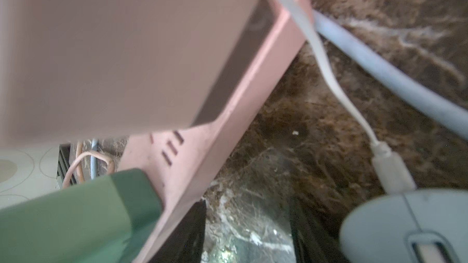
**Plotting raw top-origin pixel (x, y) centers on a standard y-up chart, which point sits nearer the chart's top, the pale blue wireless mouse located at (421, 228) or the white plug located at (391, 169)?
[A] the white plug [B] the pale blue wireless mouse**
[B]

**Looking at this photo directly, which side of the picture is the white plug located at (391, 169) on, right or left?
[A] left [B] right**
[B]

